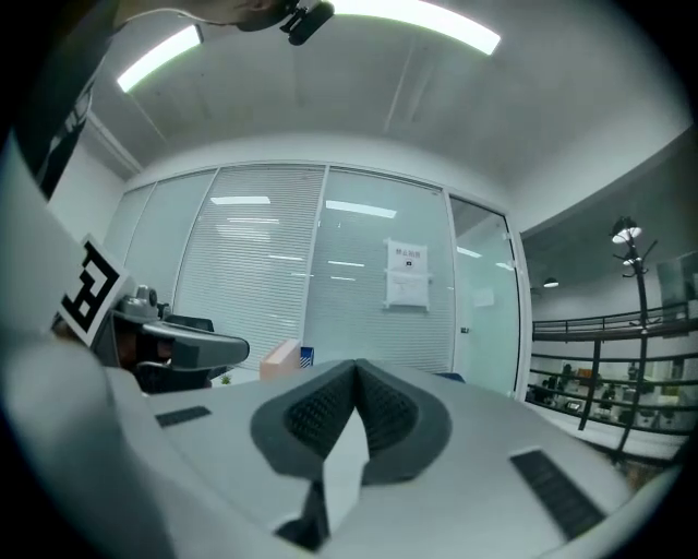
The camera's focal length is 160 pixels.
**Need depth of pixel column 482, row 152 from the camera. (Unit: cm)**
About 167.2 cm.

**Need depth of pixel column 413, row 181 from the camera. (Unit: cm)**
About 136.1 cm.

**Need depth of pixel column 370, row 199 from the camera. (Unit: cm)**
About 126.7 cm.

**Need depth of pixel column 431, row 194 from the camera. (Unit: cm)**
About 137.0 cm.

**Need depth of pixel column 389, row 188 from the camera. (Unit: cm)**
About 132.3 cm.

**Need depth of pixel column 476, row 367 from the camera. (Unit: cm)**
About 114.5 cm.

